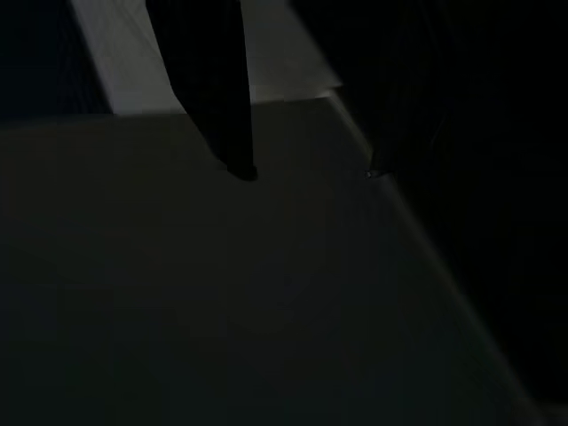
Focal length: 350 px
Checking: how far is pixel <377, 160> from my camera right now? From the lens, pixel <377, 160> is about 99 mm away.
